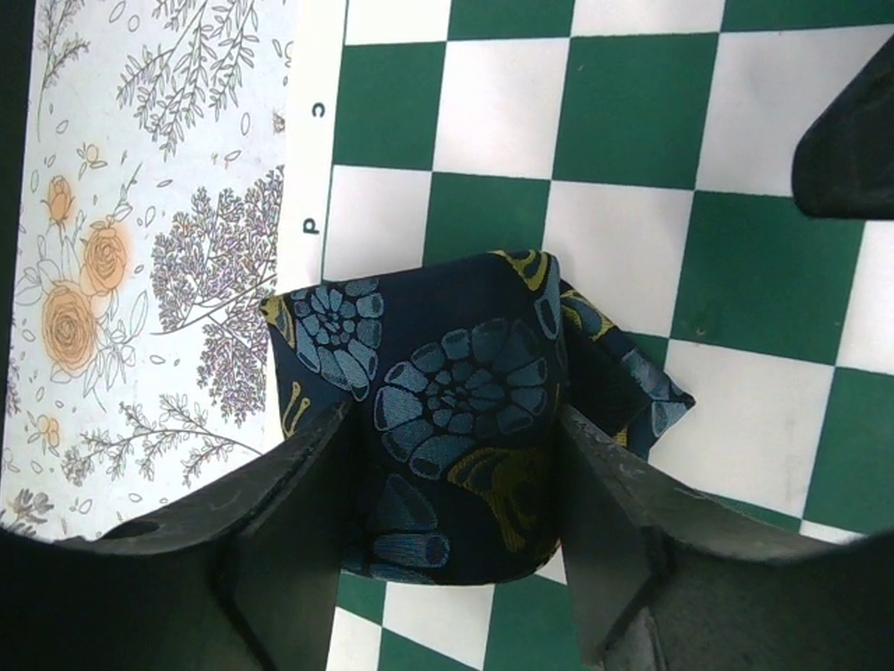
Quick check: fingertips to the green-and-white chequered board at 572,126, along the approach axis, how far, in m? 0.065 m
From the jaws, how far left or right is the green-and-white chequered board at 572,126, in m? right by 0.031 m
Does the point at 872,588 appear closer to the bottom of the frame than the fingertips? yes
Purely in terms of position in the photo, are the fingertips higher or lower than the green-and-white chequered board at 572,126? lower
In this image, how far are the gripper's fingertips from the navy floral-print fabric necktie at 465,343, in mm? 36 mm
